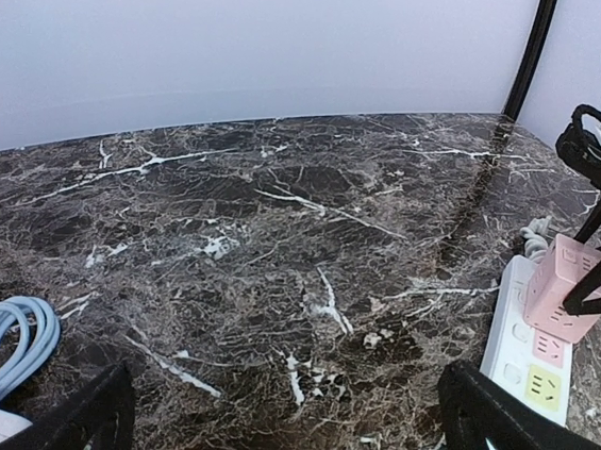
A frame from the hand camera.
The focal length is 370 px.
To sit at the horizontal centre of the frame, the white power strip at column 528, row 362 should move left.
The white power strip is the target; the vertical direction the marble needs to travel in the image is down.
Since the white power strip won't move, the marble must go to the right in the image to meet it.
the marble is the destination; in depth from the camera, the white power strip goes farther
